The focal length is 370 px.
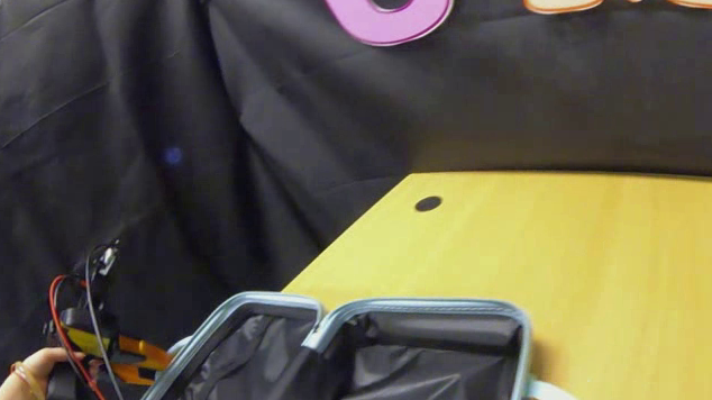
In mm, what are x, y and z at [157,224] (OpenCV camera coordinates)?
(-560, 50, 909)

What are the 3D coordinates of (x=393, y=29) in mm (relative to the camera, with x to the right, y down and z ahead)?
(54, -374, 627)

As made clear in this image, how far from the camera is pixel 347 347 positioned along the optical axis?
35.5 cm

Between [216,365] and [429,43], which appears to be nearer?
[216,365]

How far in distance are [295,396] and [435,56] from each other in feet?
2.07

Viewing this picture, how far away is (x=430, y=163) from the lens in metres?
0.77

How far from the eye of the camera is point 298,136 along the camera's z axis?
0.96 metres

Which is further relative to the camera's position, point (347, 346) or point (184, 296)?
point (184, 296)

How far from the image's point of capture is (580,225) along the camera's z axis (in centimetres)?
45.0

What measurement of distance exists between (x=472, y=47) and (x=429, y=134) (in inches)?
8.96

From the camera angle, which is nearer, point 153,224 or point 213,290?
point 153,224

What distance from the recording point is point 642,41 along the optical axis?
0.37m

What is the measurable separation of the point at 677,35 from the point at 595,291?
459 mm

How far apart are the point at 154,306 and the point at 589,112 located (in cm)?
110.4

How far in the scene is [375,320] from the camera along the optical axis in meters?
0.36

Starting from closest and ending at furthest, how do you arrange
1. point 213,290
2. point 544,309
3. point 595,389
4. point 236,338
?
point 595,389
point 544,309
point 236,338
point 213,290

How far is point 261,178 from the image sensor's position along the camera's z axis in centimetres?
109.1

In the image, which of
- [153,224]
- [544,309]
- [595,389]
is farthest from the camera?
[153,224]

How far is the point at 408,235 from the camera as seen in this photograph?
62.9 cm

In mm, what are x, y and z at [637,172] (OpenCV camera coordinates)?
(477, -78, 492)

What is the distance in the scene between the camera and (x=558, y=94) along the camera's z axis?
1.683ft

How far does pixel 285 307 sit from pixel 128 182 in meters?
0.72

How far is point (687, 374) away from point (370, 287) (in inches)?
17.74
